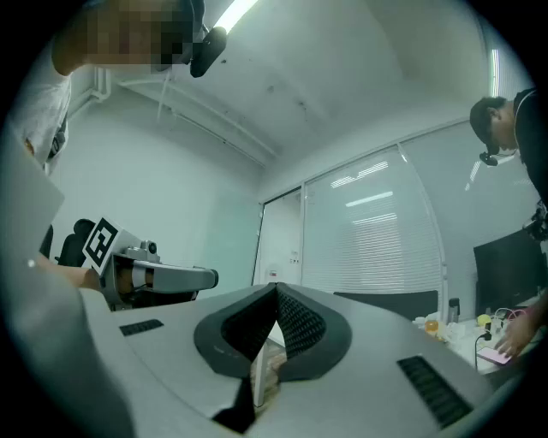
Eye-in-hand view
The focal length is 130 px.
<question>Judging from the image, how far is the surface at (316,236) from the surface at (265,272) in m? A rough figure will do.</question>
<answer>1.4</answer>
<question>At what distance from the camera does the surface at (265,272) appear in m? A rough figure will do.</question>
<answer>2.3</answer>
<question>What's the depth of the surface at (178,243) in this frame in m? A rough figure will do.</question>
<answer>1.5</answer>
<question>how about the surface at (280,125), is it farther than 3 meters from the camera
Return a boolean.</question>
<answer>False</answer>
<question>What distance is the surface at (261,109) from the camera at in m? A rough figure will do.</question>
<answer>2.0</answer>
